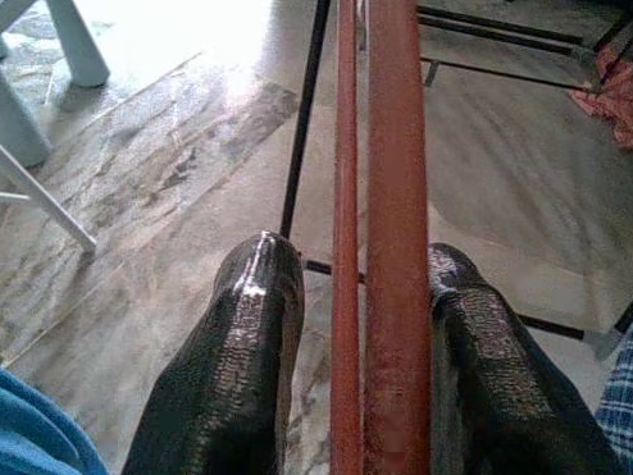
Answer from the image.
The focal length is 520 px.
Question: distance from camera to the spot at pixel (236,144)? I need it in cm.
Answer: roughly 101.5 cm

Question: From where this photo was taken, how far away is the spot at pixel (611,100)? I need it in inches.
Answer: roughly 43.6 in

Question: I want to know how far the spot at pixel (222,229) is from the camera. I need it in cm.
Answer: roughly 90.5 cm

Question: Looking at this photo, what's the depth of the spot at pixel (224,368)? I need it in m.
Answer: roughly 0.061 m

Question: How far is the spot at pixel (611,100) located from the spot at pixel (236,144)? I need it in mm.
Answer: roughly 784 mm

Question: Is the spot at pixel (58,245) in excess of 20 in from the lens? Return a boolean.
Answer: true

